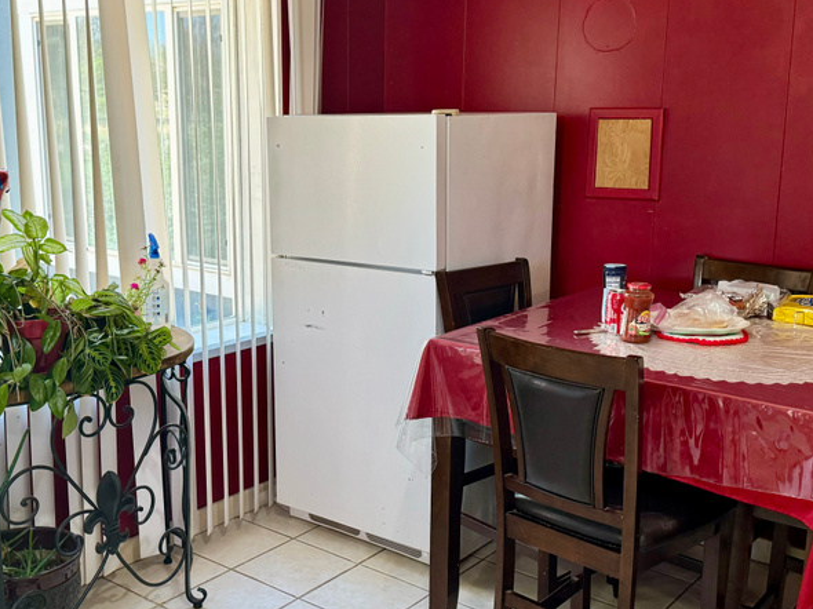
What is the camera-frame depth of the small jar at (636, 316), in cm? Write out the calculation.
Opposite edges: (641, 282), (633, 343)
Physical size parallel to the image plane ≈ 15.6 cm
Apparent size = √((641 − 633)² + (343 − 282)²) = 62 px
Focal length ≈ 970 px
Depth = focal length × physical size / apparent size = 970 × 15.6 / 62 = 244.1 cm
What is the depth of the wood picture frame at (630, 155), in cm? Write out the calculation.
Opposite edges: (625, 108), (625, 198)
Physical size parallel to the image plane ≈ 30.4 cm
Apparent size = 198 − 108 = 90 px
Depth = focal length × physical size / apparent size = 970 × 30.4 / 90 = 327.6 cm
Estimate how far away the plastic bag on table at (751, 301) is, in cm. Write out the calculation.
Opposite edges: (715, 286), (786, 295)
Physical size parallel to the image plane ≈ 20.2 cm
Apparent size = √((786 − 715)² + (295 − 286)²) = 72 px
Depth = focal length × physical size / apparent size = 970 × 20.2 / 72 = 272.1 cm
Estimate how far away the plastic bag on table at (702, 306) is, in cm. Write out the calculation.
Opposite edges: (659, 323), (746, 322)
Physical size parallel to the image plane ≈ 23.2 cm
Apparent size = √((746 − 659)² + (323 − 322)²) = 87 px
Depth = focal length × physical size / apparent size = 970 × 23.2 / 87 = 258.7 cm
